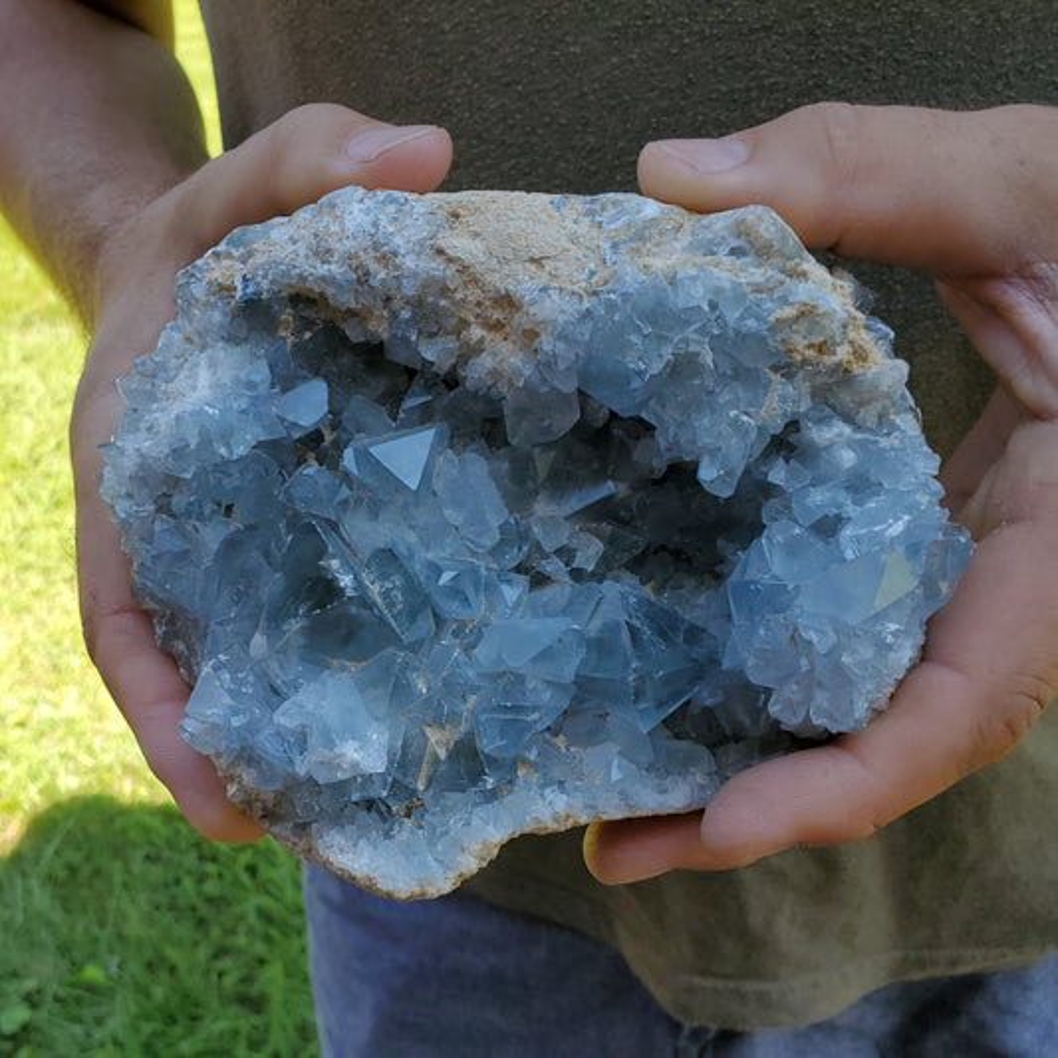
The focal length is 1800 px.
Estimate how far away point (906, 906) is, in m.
0.477
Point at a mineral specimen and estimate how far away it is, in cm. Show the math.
Position in the image: (521, 517)
Opposite edges: (128, 546), (937, 487)
Span in the image = sqrt((937 - 128)^2 + (546 - 487)^2) = 811 px
Real span ≈ 16.3 cm
Distance from the camera = focal length * real span / span in the image = 1800 * 16.3 / 811 = 36.2 cm
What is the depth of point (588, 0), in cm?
43.8
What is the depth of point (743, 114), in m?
0.443
